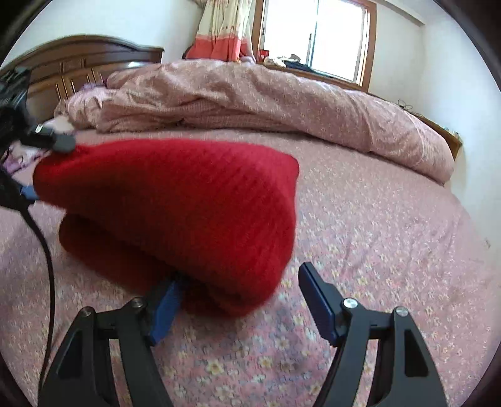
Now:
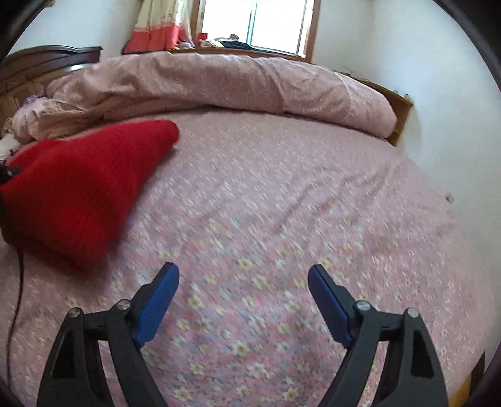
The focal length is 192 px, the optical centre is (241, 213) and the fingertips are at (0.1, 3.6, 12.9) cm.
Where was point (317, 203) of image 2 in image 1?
[420, 257]
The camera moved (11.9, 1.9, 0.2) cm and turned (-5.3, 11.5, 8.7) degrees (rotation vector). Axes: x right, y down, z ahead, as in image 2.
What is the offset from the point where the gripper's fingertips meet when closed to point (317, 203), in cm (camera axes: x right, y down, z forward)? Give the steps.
In image 1: (420, 257)
Lens distortion: too large to triangulate
Estimated depth ≈ 21.5 cm
Right of the camera ≈ 8.9 cm
Down from the camera ≈ -1.2 cm
From the fingertips = (right, down, depth) − fingertips = (8.9, -1.2, 21.5) − (0.1, 3.6, 12.9) = (8.8, -4.8, 8.6) cm
Is that point where the fingertips would close? no
